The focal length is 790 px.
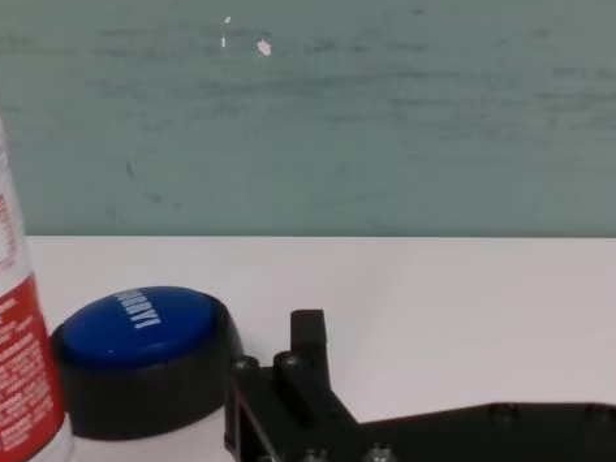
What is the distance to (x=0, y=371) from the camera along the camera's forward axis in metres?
0.23

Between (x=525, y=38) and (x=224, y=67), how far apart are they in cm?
18.0

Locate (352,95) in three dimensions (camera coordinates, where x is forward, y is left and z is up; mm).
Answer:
(479, -27, 83)

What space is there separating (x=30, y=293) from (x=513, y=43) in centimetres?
31.3

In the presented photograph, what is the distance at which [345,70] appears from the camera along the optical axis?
0.47 m

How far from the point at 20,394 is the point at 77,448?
0.278 feet

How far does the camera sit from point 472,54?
0.45 m

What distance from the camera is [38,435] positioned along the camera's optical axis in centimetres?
24.7

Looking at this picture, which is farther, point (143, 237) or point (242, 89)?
point (143, 237)

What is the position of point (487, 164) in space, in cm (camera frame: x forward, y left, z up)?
(47.6, -10.8, 4.0)

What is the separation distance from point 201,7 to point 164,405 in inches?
10.51

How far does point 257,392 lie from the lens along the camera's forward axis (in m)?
0.14

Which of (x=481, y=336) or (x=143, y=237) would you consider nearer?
(x=481, y=336)

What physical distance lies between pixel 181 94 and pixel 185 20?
0.05 m

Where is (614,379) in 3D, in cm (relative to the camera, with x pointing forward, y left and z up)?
(33.4, -12.6, -6.1)

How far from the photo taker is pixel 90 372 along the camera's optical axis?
0.31m

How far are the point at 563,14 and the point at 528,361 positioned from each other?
19.9 centimetres

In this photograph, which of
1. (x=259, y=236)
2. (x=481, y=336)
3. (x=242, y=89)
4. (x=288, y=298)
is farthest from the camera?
(x=259, y=236)

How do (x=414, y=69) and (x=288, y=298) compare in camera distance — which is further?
(x=414, y=69)

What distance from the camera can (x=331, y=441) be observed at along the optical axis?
112mm

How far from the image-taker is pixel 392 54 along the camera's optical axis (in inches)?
18.29

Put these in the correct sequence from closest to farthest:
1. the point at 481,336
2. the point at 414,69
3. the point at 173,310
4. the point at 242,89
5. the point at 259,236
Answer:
the point at 173,310 < the point at 481,336 < the point at 414,69 < the point at 242,89 < the point at 259,236

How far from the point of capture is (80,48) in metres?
0.51
